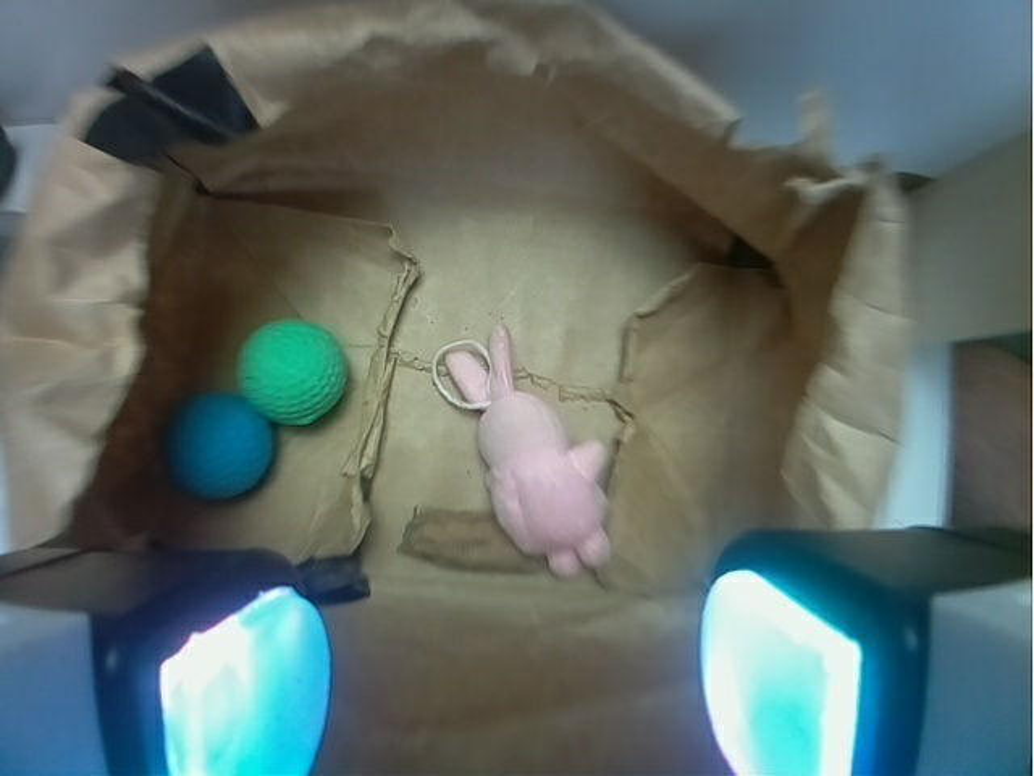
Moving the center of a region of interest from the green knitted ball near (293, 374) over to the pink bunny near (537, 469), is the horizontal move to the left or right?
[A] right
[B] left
[A] right

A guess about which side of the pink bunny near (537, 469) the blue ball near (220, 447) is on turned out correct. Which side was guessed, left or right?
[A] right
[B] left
[B] left

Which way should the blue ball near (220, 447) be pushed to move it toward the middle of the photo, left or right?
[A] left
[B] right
[B] right

